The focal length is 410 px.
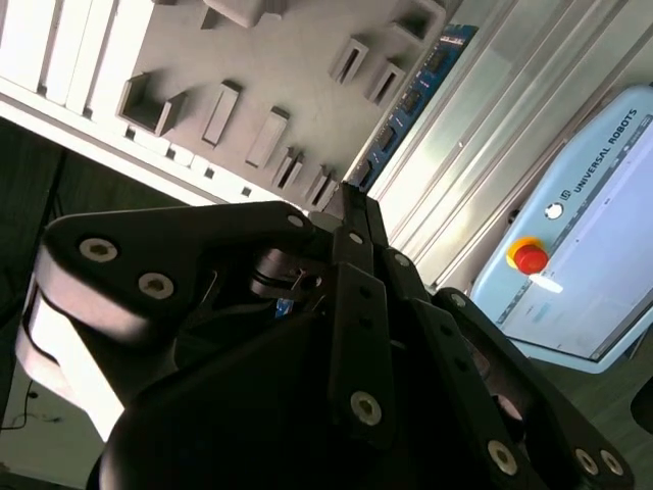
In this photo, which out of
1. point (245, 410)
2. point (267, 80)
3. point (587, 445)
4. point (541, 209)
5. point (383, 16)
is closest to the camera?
point (245, 410)

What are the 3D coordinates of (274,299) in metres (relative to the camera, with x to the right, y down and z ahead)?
(-0.014, 0.016, 0.114)

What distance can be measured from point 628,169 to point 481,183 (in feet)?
0.418

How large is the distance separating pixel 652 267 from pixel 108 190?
133.4cm

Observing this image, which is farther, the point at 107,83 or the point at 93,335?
the point at 107,83

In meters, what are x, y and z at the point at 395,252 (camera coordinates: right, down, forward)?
(0.023, 0.004, 0.135)

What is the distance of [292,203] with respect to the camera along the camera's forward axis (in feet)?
1.333

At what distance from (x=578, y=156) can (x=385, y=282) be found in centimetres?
32.2

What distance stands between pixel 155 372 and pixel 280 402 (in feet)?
0.076

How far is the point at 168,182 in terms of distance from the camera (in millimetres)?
398

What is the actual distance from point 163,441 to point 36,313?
0.045 meters

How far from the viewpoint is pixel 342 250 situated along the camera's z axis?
0.381 ft

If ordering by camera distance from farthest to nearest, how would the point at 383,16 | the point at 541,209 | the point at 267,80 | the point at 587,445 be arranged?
the point at 541,209 → the point at 267,80 → the point at 383,16 → the point at 587,445

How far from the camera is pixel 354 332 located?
83 millimetres

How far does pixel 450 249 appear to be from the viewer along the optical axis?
1.455 feet

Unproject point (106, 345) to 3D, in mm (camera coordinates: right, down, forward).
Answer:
(-39, 19, 72)

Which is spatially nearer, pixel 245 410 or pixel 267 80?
pixel 245 410

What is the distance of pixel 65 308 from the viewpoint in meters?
0.072

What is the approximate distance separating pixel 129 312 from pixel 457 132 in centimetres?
36.9

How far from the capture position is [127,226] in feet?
0.272

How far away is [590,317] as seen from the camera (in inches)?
18.13

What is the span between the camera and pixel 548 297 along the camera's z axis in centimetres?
43.7

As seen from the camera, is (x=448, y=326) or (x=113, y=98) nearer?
(x=448, y=326)
